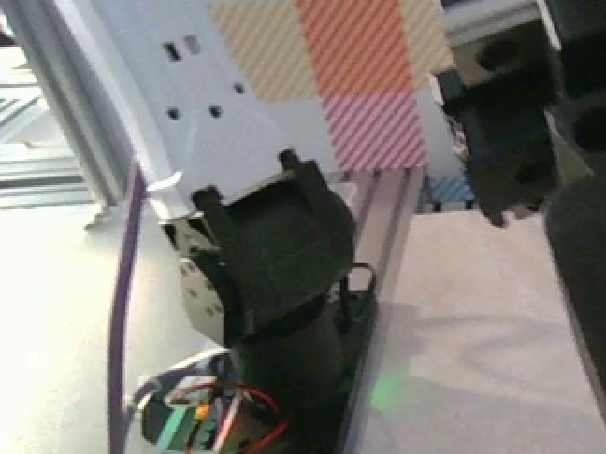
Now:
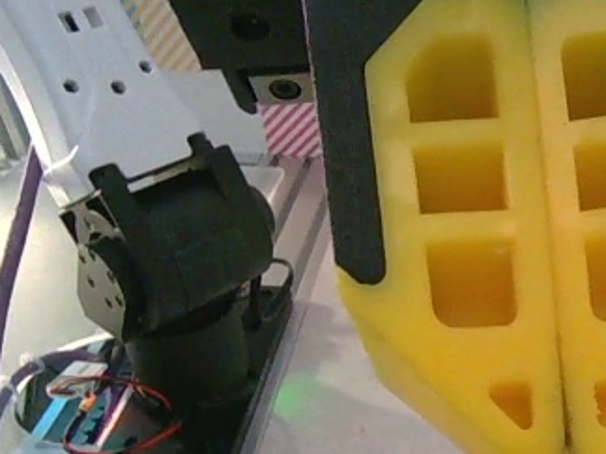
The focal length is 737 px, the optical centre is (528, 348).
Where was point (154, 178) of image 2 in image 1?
[247, 192]
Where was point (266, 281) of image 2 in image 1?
[352, 285]
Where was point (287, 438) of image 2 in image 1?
[386, 428]
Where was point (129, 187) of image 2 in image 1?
[225, 202]
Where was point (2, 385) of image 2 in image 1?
[126, 402]
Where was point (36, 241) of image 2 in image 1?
[141, 275]
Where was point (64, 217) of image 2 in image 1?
[166, 229]
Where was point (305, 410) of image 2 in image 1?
[401, 401]
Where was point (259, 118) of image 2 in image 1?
[328, 138]
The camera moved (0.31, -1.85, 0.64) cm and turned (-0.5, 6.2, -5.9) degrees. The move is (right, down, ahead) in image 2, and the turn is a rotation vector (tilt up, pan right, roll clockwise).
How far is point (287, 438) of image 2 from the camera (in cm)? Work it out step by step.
Match in image 1: (386, 428)
Lens distortion: small
Without the rotation = (386, 428) rotated by (0.5, -6.2, 5.9) degrees = (294, 404)
Disparity in y = 404 - 438 = -34 px
Pixels from centre = 404 - 348 = 56 px
Depth = (focal length * move down - pixels from centre * move ahead) / disparity = (737 * (-1.85) - 56 * 0.64) / (-34) = (-1363.45 - 35.84) / (-34) = -1399.29 / (-34) = 41.2 cm
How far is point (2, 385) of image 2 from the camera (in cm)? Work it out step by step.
Match in image 1: (126, 402)
Lens distortion: too large to triangulate
Depth ≈ 42.6 cm
